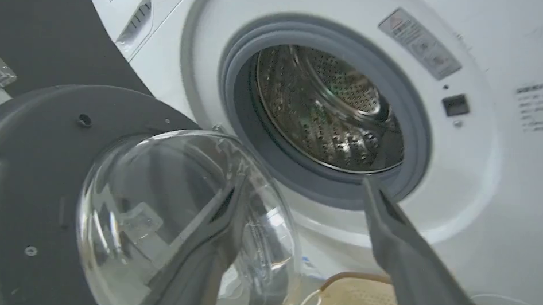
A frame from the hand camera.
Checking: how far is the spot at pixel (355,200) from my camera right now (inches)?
18.3in
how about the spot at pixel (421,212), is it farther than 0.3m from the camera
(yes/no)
yes
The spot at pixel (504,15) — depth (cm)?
18.9cm
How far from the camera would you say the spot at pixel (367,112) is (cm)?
77.0cm
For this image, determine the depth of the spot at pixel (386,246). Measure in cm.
7.8cm
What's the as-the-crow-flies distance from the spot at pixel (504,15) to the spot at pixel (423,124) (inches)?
5.2in
